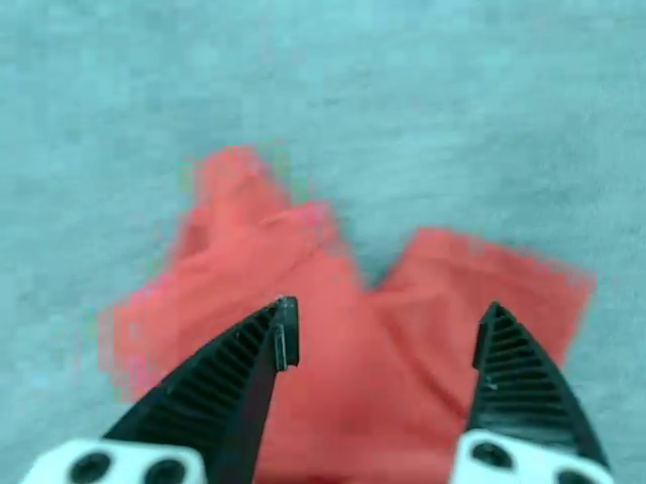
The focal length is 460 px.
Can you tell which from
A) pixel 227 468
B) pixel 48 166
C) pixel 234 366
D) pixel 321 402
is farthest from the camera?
pixel 321 402

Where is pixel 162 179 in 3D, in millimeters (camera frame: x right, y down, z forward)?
(-64, -25, 196)

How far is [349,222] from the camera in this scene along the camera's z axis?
21.0cm

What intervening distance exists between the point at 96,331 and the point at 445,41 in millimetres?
200

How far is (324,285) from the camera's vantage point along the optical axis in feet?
0.70

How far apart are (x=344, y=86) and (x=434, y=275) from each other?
98 millimetres

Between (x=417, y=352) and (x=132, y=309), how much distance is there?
13.7 centimetres

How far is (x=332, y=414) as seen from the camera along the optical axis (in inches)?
9.05

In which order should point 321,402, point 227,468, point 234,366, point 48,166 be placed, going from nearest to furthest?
point 227,468
point 234,366
point 48,166
point 321,402

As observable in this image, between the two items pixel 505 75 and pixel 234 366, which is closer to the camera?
pixel 234 366

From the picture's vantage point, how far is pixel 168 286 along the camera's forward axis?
20.5 centimetres

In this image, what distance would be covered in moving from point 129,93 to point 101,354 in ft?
0.38

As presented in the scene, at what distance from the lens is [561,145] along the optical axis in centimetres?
21.9

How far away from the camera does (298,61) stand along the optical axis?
0.20 metres

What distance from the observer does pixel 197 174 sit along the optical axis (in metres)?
0.20

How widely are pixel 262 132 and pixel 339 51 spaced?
47 mm

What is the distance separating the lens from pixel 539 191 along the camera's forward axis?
0.22m

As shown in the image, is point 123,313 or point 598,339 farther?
point 598,339

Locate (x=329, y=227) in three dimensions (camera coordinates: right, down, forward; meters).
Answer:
(0.008, -0.005, 0.210)

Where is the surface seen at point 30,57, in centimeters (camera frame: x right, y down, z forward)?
(-10.9, -7.0, 17.8)

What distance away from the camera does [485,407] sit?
86 mm

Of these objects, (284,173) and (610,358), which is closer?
(284,173)

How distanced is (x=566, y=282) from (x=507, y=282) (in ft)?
0.11
